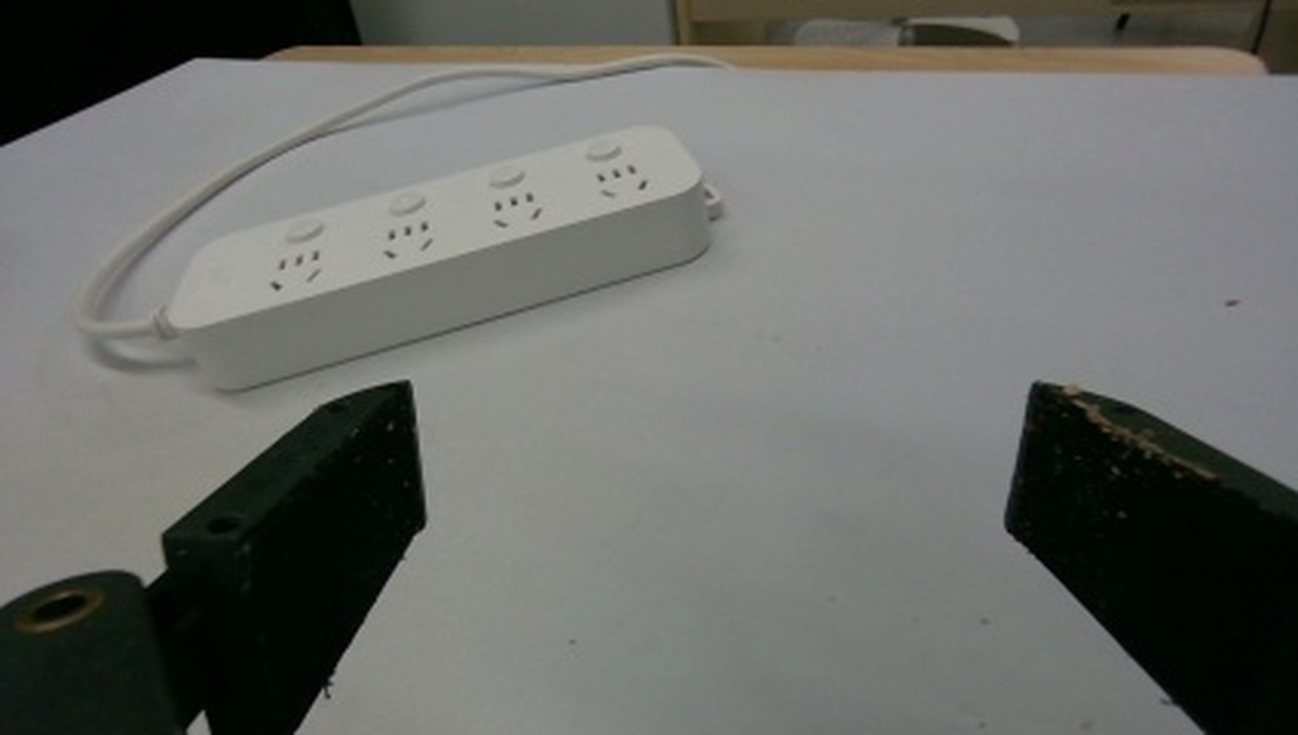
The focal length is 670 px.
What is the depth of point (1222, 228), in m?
0.238
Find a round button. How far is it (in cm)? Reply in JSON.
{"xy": [408, 200], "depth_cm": 26.8}
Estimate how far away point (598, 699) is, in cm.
14.8
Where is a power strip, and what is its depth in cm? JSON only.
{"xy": [365, 274], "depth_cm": 23.4}
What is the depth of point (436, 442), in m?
0.213
